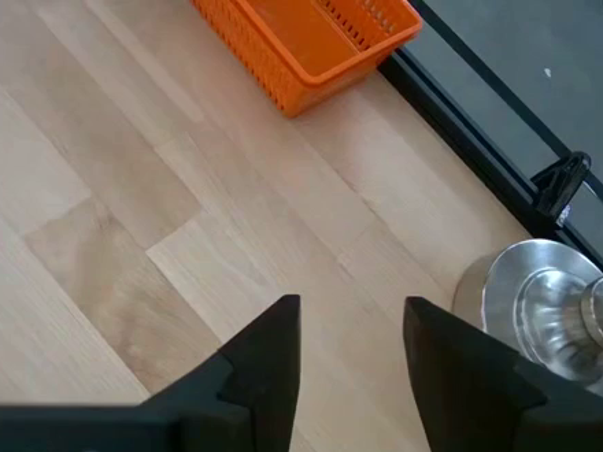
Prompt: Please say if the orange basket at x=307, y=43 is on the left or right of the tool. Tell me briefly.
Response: That's left.

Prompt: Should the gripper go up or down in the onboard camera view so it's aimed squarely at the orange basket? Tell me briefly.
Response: Camera frame says up.

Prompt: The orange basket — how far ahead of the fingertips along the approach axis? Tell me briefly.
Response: 306 millimetres along the approach axis.

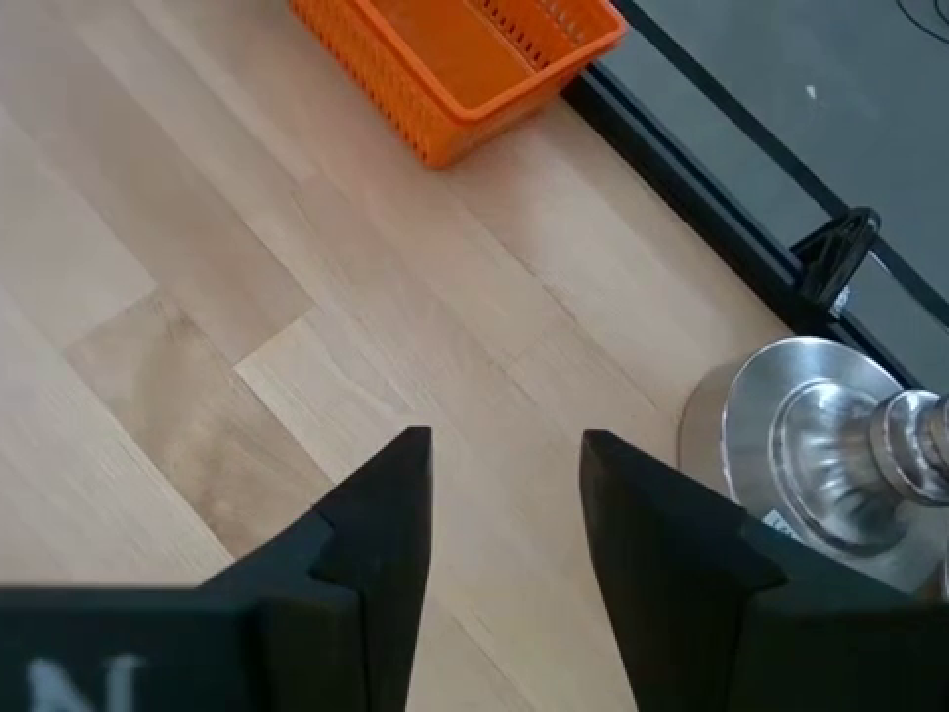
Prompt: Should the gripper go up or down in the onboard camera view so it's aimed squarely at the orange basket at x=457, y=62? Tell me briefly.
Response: Camera frame says up.

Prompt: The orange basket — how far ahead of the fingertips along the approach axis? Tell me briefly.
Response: 305 millimetres along the approach axis.

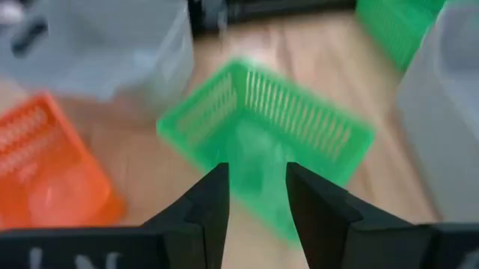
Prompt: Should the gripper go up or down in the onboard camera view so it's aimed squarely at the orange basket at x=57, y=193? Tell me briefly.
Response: Camera frame says down.

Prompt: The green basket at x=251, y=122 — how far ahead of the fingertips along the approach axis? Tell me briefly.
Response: 166 millimetres along the approach axis.

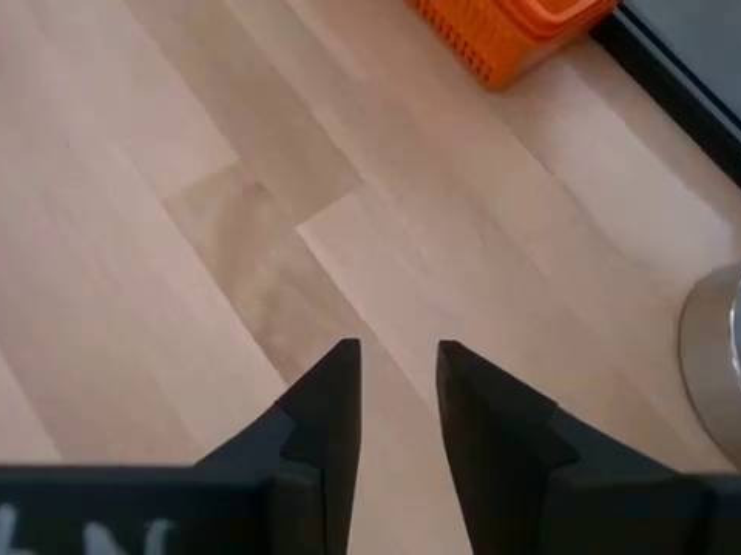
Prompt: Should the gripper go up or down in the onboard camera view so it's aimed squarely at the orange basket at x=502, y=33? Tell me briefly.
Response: Camera frame says up.

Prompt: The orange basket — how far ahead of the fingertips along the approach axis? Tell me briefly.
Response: 200 millimetres along the approach axis.

